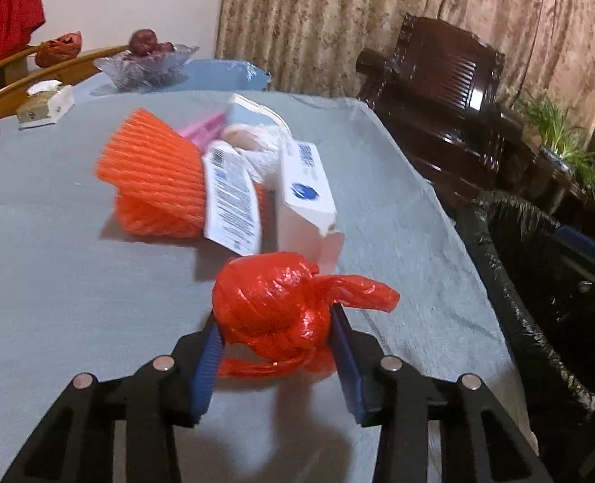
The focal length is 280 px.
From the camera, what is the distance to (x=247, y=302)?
9.8 centimetres

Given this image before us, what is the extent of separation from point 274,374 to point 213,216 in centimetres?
9.8

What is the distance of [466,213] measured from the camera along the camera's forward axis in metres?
0.269

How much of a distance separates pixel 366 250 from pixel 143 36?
66.3 cm

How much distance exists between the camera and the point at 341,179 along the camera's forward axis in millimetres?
300

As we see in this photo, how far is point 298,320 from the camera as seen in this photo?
10.4cm

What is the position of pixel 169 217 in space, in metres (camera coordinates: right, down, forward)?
(-0.087, -0.017, 0.178)

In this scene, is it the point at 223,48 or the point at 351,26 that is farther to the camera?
the point at 223,48

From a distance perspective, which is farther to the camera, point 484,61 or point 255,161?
point 484,61

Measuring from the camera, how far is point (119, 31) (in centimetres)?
113.6

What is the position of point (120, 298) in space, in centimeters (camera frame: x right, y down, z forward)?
(-11.5, 3.8, 15.5)

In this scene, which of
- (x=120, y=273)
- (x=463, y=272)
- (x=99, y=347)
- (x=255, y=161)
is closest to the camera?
(x=99, y=347)

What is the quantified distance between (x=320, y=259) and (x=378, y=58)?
1275 millimetres

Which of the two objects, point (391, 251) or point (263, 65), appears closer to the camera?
point (391, 251)

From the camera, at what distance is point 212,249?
0.656 feet

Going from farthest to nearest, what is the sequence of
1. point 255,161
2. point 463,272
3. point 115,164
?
1. point 255,161
2. point 463,272
3. point 115,164

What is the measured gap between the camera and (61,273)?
0.507 feet

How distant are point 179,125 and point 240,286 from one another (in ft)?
1.130

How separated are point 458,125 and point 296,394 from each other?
1.832 m

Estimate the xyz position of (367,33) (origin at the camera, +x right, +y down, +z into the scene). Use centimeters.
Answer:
(54.0, -150.3, 158.0)

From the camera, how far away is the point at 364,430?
0.404 ft

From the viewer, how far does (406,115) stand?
123.8cm

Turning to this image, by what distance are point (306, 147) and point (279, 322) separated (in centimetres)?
16.0
